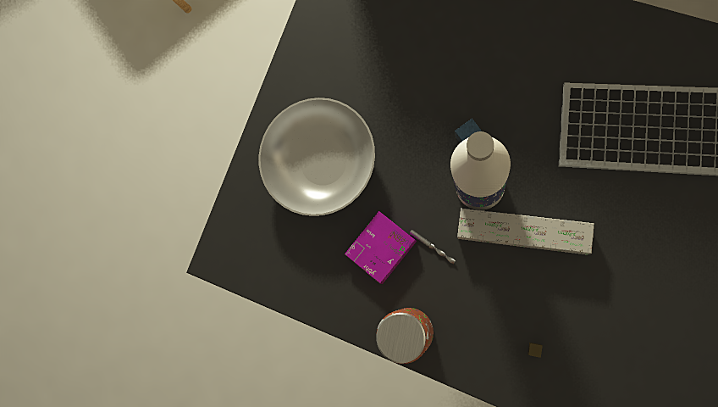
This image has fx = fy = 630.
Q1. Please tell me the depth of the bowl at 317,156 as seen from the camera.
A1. The bowl at 317,156 has a depth from the camera of 41.0 inches.

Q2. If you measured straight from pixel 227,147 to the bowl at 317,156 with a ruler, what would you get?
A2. The segment joining pixel 227,147 and the bowl at 317,156 has a length of 44.6 inches.

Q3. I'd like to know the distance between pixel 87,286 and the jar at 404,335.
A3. The actual distance between pixel 87,286 and the jar at 404,335 is close to 63.5 inches.

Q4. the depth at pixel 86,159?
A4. From the lens, pixel 86,159 is about 86.6 inches away.

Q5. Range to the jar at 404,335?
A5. The depth of the jar at 404,335 is 34.1 inches.

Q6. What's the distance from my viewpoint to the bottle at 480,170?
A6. The distance from the camera to the bottle at 480,170 comes out to 29.9 inches.

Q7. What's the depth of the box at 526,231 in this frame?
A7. The box at 526,231 lies at roughly 36.5 inches from the camera.

